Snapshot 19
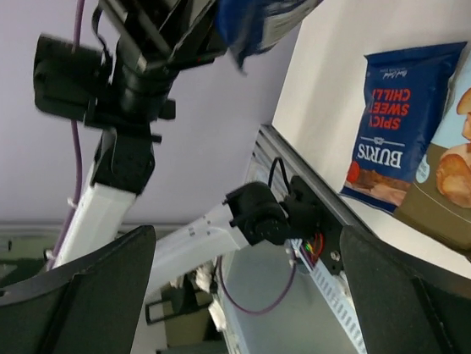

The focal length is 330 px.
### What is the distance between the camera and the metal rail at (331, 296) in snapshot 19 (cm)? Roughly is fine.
50 cm or so.

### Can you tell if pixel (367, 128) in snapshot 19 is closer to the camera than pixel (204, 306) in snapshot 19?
Yes

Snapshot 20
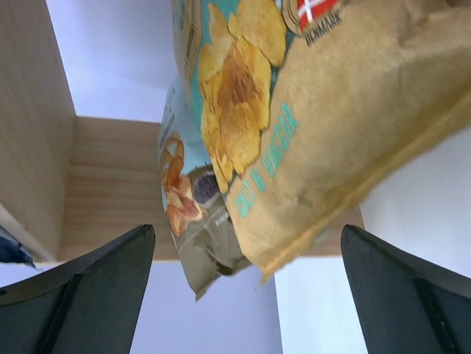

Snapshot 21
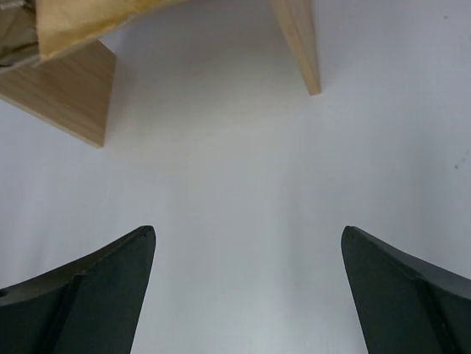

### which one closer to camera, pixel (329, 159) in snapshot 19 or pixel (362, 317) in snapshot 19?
Pixel (362, 317) in snapshot 19 is the nearer one.

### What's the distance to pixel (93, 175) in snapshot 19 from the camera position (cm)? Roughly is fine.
Depth: 38 cm.

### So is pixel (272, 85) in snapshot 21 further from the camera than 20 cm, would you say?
Yes

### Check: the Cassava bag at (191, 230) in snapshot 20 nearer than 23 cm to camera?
No

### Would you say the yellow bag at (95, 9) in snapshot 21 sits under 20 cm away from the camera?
No

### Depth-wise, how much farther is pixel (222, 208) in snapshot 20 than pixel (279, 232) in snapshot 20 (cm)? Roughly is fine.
Pixel (222, 208) in snapshot 20 is 9 cm farther back.

